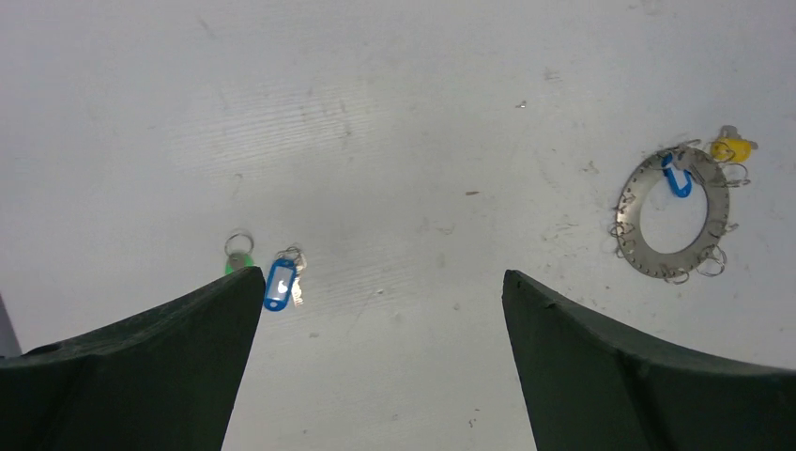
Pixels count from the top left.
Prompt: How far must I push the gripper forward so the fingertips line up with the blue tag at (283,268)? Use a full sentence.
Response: For the fingertips to be even with the blue tag at (283,268), the arm must advance 11.4 cm.

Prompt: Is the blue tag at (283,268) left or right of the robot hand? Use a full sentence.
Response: In the photo, the blue tag at (283,268) is found to the left of the gripper.

